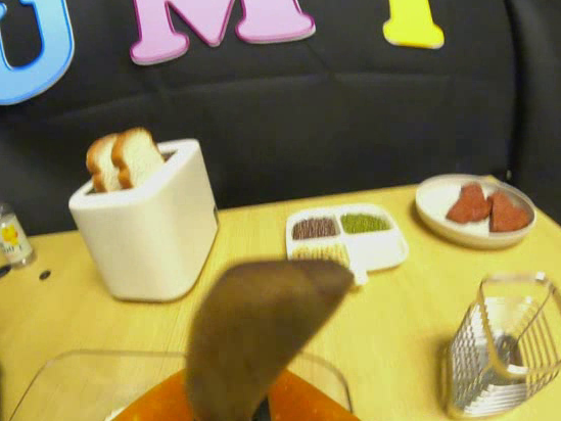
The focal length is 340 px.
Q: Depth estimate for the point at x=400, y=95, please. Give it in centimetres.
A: I'd estimate 64.1 centimetres.
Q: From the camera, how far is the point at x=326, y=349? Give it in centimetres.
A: Its depth is about 29.3 centimetres.
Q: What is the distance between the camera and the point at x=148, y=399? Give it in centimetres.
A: Somewhere near 9.2 centimetres.
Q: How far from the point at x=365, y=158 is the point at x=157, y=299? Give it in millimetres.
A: Looks like 527 millimetres.
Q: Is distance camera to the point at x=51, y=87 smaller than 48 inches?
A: yes
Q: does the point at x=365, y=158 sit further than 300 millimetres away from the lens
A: yes
